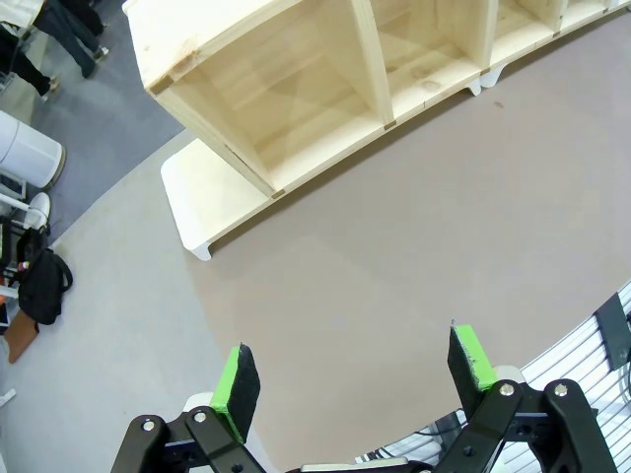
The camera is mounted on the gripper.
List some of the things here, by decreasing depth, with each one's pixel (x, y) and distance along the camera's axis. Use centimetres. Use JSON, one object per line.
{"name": "white trash bin", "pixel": [26, 153], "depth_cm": 178.2}
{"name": "black backpack", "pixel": [41, 288], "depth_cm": 171.7}
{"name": "wooden cubby shelf", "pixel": [273, 95], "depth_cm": 55.4}

